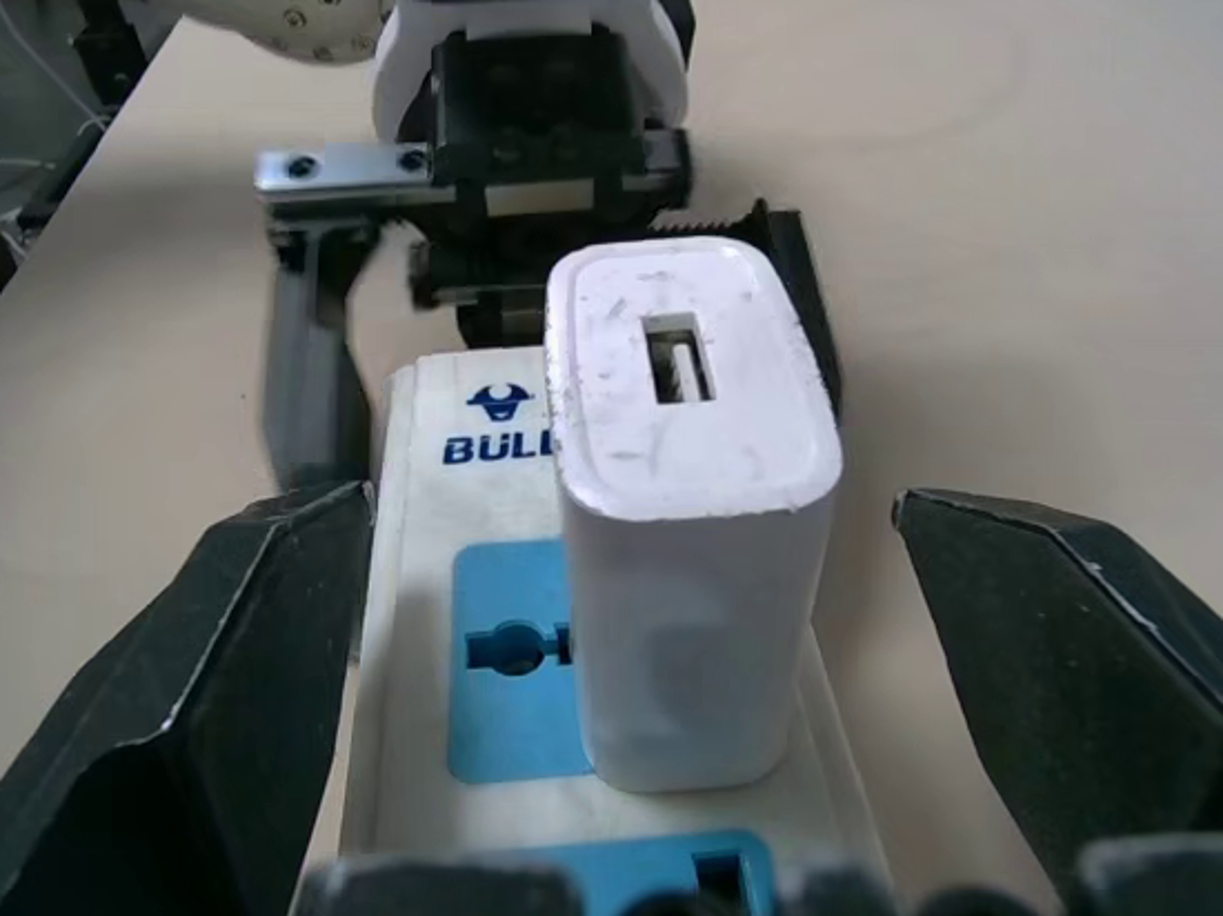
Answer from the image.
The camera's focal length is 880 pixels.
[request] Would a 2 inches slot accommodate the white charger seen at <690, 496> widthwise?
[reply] Yes.
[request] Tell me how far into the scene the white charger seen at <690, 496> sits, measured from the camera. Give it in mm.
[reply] Approximately 73 millimetres.
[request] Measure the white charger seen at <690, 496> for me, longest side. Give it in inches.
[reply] Approximately 2.3 inches.
